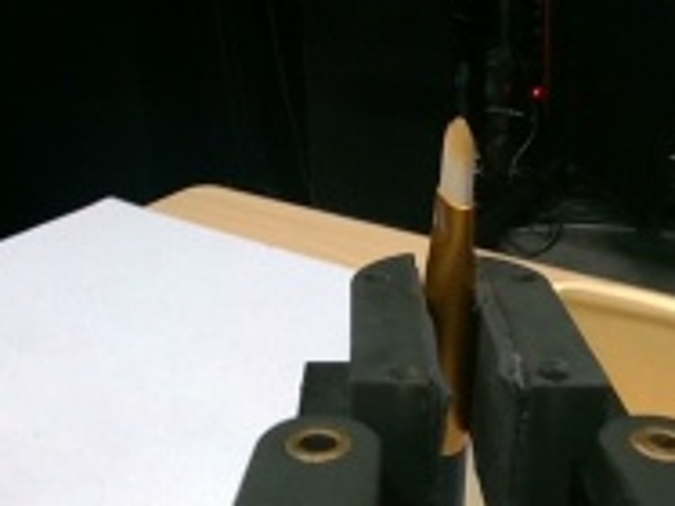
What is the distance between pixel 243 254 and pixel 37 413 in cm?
20.1

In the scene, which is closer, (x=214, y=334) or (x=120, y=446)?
(x=120, y=446)

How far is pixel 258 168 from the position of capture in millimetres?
1673

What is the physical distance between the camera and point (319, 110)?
1720 millimetres

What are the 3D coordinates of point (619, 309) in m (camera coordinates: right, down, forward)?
(0.097, 0.019, 0.265)

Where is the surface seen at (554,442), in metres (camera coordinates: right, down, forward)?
(0.021, 0.018, 0.074)

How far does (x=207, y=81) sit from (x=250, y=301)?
46.17 inches

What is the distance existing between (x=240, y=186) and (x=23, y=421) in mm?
1254

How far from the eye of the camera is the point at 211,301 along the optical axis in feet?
1.721

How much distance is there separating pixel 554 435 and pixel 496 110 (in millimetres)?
1983

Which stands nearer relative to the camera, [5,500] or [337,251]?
[5,500]

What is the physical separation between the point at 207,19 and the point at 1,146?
446 millimetres

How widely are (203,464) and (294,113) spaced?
137.6 centimetres

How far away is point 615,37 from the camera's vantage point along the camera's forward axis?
1804mm

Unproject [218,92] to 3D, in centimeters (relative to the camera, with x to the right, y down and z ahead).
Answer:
(-23.7, -32.1, 159.7)

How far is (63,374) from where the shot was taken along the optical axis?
46.4 cm

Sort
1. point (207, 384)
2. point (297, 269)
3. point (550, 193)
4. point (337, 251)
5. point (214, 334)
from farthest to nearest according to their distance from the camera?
point (550, 193), point (337, 251), point (297, 269), point (214, 334), point (207, 384)

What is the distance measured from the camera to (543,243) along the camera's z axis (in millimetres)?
1948

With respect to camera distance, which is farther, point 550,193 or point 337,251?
point 550,193

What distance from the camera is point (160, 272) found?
57.3 cm

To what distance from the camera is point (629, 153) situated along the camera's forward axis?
6.149ft

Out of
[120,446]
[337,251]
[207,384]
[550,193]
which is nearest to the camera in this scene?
[120,446]

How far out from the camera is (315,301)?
1.674ft
